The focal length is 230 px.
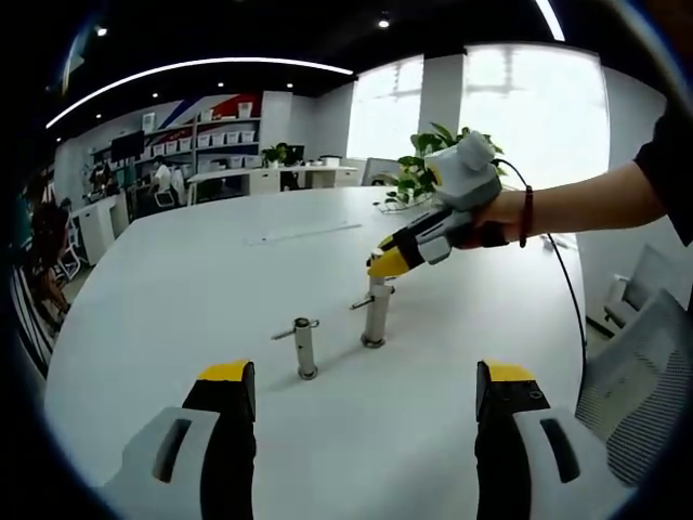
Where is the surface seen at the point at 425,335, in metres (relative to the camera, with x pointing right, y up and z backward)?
(0.074, -0.082, -0.249)

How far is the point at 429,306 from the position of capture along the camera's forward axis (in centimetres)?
30.2

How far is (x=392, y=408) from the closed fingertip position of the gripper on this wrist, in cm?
8.1

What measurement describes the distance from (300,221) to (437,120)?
2719 mm

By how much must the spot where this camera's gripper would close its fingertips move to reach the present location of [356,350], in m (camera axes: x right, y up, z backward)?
(-0.008, -0.029, -0.107)

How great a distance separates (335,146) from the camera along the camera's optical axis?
4.48 m

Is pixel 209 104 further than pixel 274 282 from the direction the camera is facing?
Yes

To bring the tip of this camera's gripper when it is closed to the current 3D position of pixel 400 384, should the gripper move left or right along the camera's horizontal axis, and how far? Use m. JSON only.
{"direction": "right", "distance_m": 0.032}

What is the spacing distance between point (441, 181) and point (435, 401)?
22.0cm

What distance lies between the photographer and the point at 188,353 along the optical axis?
17.7cm

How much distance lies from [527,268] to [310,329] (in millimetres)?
543

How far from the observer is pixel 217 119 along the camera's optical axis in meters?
3.50

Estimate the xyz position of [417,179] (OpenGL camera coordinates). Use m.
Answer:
(0.209, 0.315, -0.794)

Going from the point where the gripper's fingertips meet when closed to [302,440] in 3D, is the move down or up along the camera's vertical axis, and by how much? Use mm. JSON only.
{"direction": "down", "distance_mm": 72}

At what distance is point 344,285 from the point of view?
1.092 feet

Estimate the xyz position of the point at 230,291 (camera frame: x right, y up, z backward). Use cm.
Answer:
(-18.5, -3.9, -28.5)

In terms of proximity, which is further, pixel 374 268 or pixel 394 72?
pixel 394 72

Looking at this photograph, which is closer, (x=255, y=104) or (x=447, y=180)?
(x=447, y=180)

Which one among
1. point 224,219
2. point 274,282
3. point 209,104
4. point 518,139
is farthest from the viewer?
point 209,104

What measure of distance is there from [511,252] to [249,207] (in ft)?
2.77

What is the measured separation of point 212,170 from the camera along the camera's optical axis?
3.82 m

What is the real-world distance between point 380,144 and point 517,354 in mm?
3880

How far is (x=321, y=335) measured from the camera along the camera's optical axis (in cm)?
23.6

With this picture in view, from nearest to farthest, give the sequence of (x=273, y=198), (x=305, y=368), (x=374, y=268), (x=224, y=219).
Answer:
(x=305, y=368), (x=374, y=268), (x=224, y=219), (x=273, y=198)

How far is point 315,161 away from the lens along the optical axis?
375.9 centimetres

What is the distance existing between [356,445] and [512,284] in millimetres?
399

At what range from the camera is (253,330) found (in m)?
0.23
